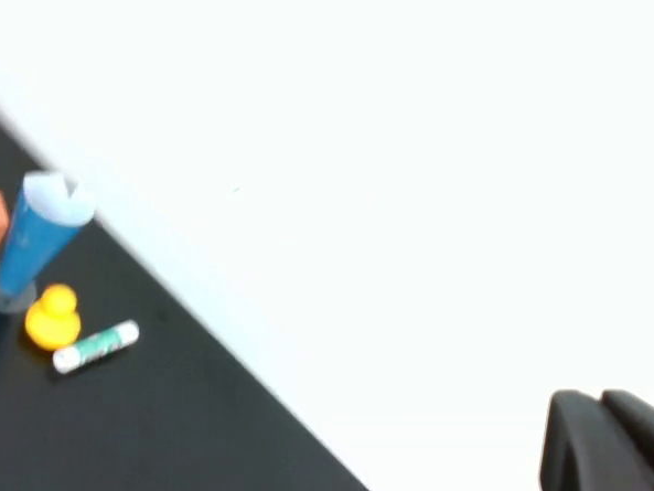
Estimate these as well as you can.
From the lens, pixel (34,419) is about 590mm away.
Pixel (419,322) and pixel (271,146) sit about 244mm from each other.
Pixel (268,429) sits 756mm from the camera.
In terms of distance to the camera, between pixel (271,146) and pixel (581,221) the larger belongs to pixel (271,146).
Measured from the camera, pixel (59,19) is 740mm away.
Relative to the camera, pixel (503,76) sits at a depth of 576mm.
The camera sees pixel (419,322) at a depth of 712mm.
